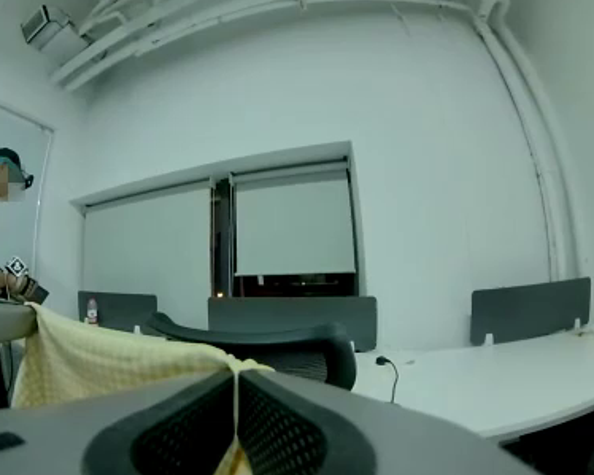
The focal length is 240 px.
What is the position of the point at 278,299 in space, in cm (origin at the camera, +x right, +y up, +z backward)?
(-7.8, -28.0, -106.7)

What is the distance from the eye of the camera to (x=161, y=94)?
4.769 feet

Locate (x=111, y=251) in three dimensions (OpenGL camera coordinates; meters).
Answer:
(-1.373, -0.095, -1.461)

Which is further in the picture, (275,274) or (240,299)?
(275,274)

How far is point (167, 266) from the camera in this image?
1382mm

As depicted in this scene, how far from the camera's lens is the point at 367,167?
117.9cm

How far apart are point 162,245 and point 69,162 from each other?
1.250m

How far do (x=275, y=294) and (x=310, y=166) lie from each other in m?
0.767

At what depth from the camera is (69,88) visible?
131.4 cm

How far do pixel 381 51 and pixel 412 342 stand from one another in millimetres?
1588

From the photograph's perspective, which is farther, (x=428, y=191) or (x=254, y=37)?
(x=254, y=37)

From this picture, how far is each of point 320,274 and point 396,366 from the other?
0.630 metres

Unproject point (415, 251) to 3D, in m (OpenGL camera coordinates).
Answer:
(0.548, -0.061, -1.097)

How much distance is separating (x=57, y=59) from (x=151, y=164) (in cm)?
155.4

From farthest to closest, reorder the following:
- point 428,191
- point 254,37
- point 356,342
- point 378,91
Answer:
1. point 254,37
2. point 378,91
3. point 428,191
4. point 356,342

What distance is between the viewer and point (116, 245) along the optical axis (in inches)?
57.60

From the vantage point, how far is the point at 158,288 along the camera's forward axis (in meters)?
1.371

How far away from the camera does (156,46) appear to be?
1.268m

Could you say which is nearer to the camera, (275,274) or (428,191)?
(428,191)

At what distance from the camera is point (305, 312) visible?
1.044 meters

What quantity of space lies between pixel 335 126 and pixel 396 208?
20.50 inches

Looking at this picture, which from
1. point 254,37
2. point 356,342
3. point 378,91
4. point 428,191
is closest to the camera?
point 356,342

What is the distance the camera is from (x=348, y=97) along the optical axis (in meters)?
1.249
